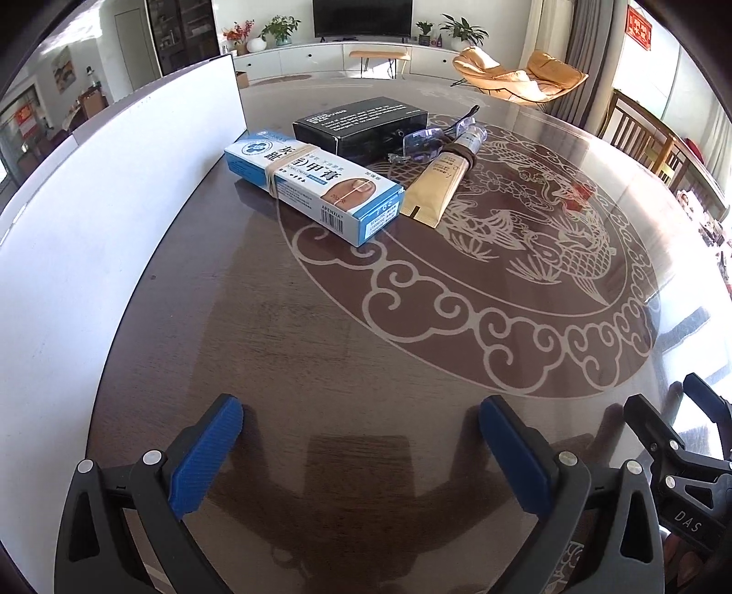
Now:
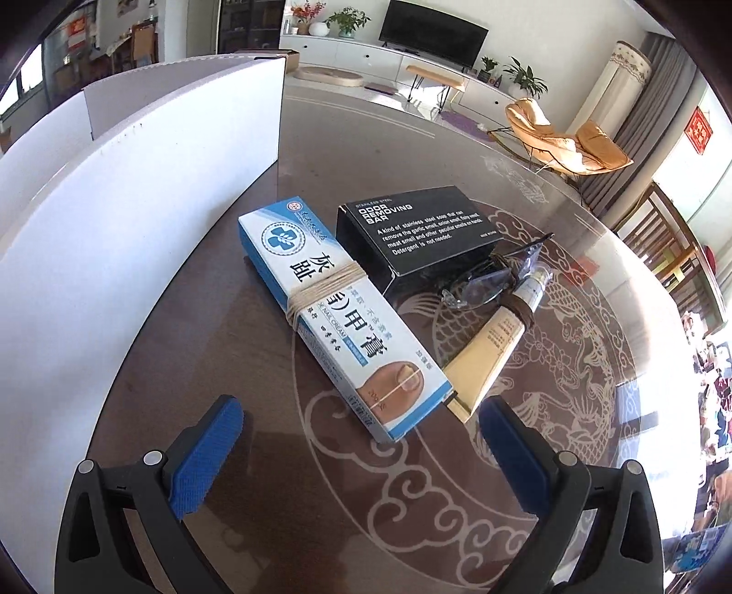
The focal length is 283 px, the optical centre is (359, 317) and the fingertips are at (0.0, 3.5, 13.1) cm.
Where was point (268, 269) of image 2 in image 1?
[248, 162]
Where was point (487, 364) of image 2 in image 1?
[439, 186]
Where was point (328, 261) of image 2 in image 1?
[290, 148]
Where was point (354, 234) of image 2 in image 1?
[305, 131]
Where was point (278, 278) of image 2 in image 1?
[256, 163]
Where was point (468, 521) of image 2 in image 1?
[473, 308]
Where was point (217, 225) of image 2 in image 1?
[210, 172]
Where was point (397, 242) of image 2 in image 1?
[337, 125]
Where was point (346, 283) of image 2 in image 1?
[304, 153]
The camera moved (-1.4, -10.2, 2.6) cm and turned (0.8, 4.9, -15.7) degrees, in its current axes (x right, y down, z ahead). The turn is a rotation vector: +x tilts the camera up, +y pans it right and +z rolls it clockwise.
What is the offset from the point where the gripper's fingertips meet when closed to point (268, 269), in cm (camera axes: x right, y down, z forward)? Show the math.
In image 1: (248, 162)
Lens distortion: too large to triangulate
Estimated depth ≈ 13.9 cm
Right of the camera ≈ -4.7 cm
Down from the camera ≈ -2.5 cm
Offset = (right, down, depth) - fingertips = (-4.7, -2.5, 13.9) - (0.0, 3.5, 13.1) = (-4.7, -6.0, 0.8) cm
Would the fingertips close on that exact spot? no
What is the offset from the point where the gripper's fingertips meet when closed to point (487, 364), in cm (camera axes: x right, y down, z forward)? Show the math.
In image 1: (439, 186)
Lens distortion: too large to triangulate
Estimated depth ≈ 15.9 cm
Right of the camera ≈ 7.8 cm
Down from the camera ≈ 2.9 cm
Offset = (right, down, depth) - fingertips = (7.8, 2.9, 15.9) - (0.0, 3.5, 13.1) = (7.8, -0.6, 2.8) cm
Would the fingertips close on that exact spot? no
